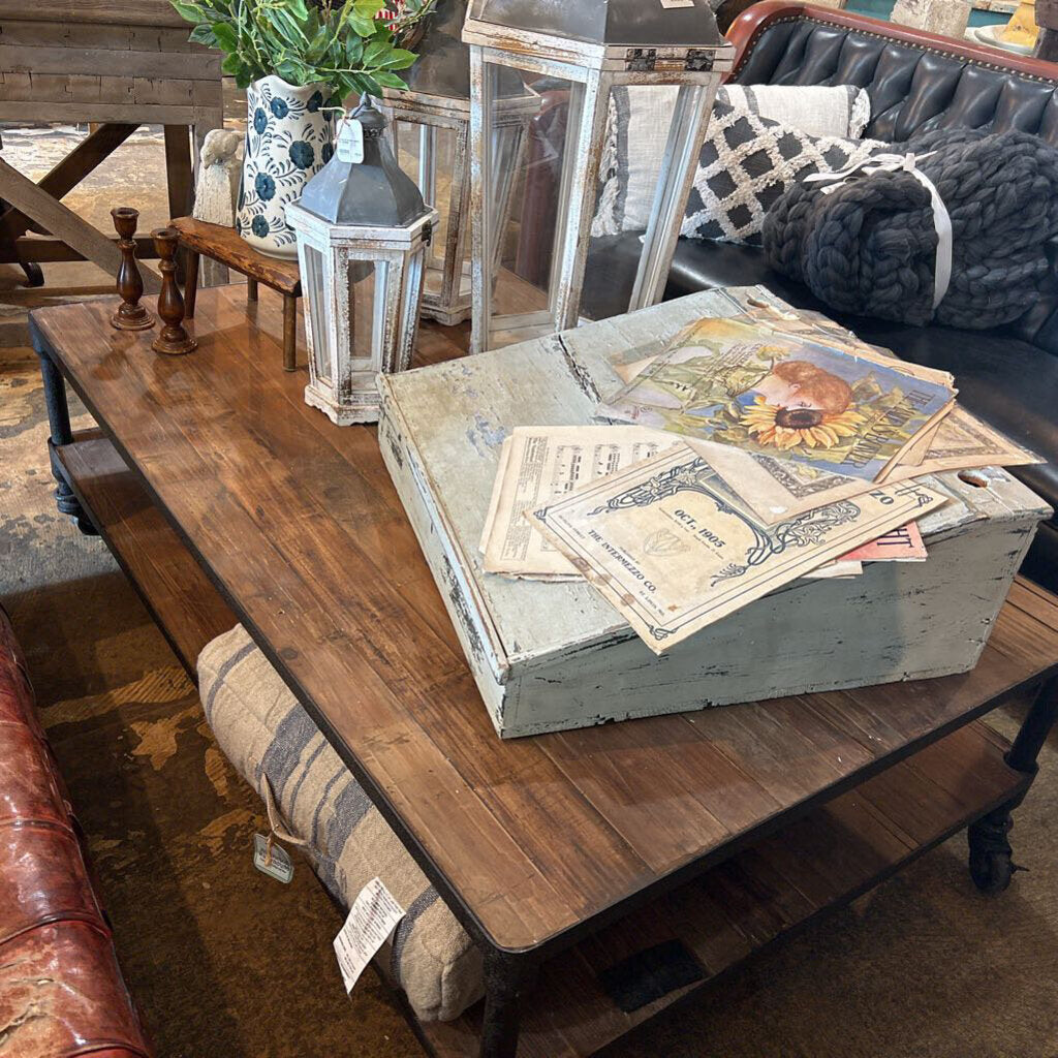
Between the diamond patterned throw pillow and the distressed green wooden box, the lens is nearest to the distressed green wooden box.
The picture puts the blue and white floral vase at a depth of 2.2 metres.
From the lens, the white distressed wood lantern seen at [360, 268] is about 2.0 metres away.
